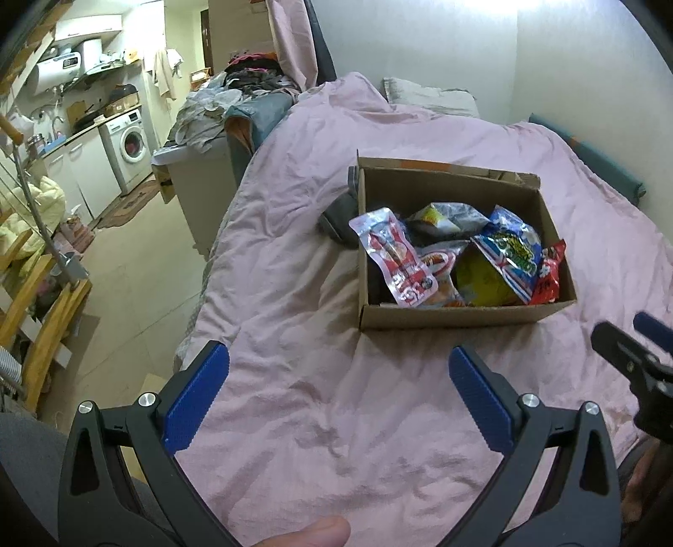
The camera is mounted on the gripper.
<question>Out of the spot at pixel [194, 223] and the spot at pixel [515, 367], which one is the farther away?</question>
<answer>The spot at pixel [194, 223] is farther.</answer>
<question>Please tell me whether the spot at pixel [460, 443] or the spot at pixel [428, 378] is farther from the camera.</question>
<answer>My answer is the spot at pixel [428, 378].</answer>
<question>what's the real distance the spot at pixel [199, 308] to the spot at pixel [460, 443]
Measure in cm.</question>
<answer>Around 38.6 cm, point to point.</answer>
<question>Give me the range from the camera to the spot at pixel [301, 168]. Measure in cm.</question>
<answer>Roughly 52.6 cm.</answer>
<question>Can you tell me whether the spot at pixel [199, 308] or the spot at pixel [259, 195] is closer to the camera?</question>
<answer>That's the spot at pixel [199, 308].</answer>
